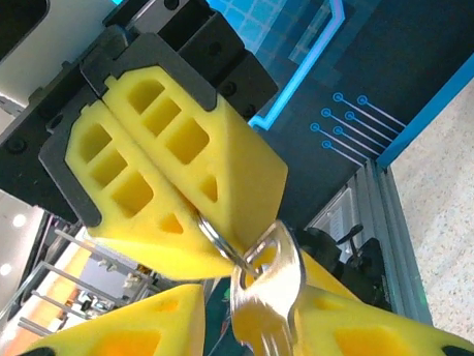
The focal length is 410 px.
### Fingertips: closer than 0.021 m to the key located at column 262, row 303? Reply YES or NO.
YES

